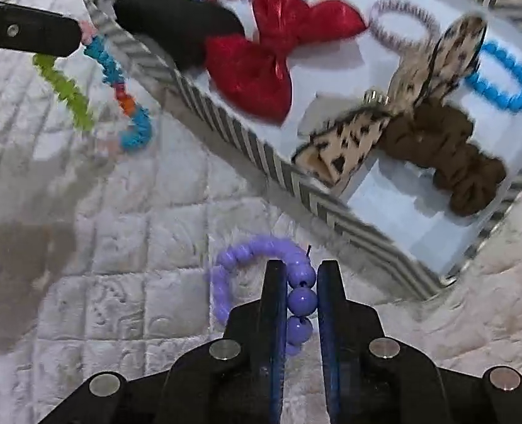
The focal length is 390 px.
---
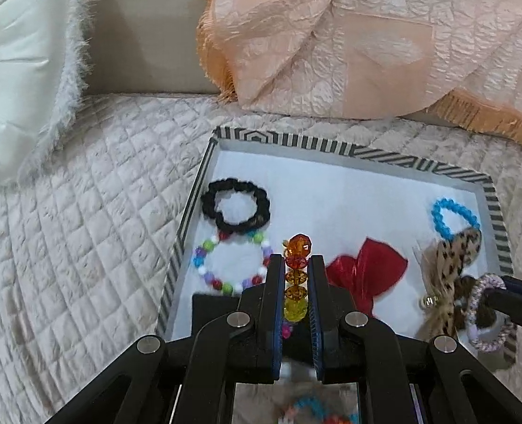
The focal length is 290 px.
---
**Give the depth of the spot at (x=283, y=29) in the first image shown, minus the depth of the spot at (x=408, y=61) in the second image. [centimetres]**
-3.5 cm

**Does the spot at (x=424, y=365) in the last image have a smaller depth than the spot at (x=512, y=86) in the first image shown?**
yes

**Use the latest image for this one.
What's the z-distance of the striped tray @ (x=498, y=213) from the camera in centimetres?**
about 24.7 cm

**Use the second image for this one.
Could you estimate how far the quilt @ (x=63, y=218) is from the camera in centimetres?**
about 29.0 cm

